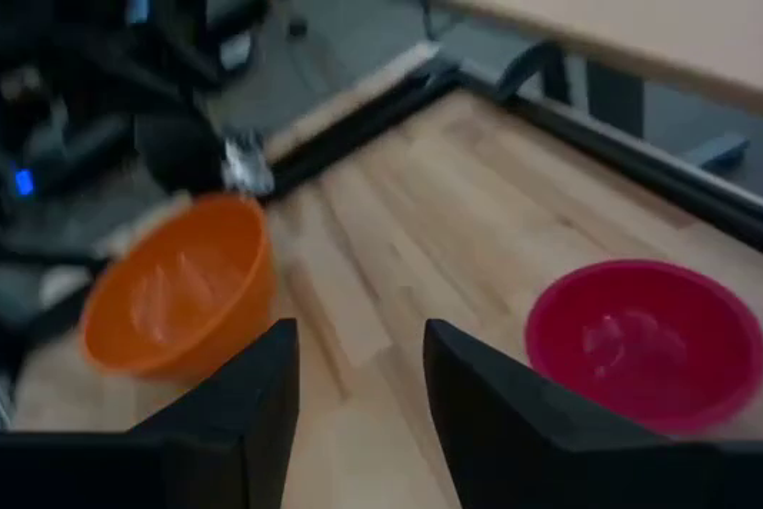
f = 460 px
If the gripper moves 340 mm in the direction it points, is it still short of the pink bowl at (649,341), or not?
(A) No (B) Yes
A
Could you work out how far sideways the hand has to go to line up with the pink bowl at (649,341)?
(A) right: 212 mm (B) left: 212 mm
A
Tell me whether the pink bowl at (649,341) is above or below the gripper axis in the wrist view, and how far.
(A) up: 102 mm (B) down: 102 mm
B
